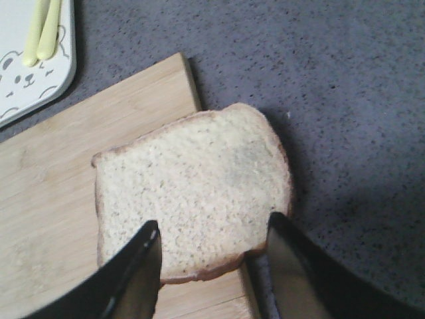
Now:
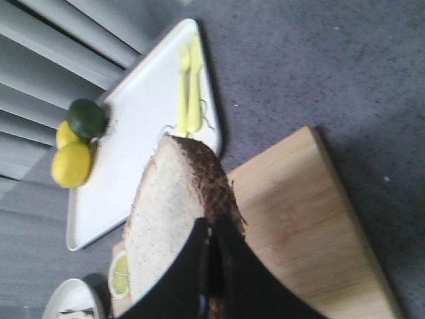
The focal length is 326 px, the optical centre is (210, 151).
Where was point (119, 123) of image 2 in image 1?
out of view
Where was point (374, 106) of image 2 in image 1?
[233, 44]
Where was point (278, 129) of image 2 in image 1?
[141, 61]
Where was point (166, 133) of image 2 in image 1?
[9, 60]
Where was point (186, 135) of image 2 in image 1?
[34, 63]
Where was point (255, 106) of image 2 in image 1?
[120, 37]
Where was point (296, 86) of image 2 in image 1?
[165, 21]
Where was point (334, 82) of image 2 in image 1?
[201, 20]
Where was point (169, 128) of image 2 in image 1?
[15, 54]
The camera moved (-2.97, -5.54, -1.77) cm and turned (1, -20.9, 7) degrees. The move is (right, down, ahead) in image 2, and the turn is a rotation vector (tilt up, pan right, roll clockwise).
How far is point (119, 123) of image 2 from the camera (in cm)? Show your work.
Match in image 1: out of view, so can't triangulate
Depth ≈ 59.1 cm
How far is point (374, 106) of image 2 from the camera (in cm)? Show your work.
Match in image 1: (233, 44)
Lens distortion: small
With the camera's turn undone = (233, 44) rotated by (-1, 20.9, -7) degrees = (346, 31)
Disparity in y = 31 − 106 = -75 px
Pixels from centre = 31 − 151 = -120 px
Depth = (focal length × move down − pixels from centre × move ahead) ÷ disparity = (326 × (-5.54) − (-120) × (-1.77)) ÷ (-75) = (-1806.04 − 212.4) ÷ (-75) = -2018.44 ÷ (-75) = 26.9 cm
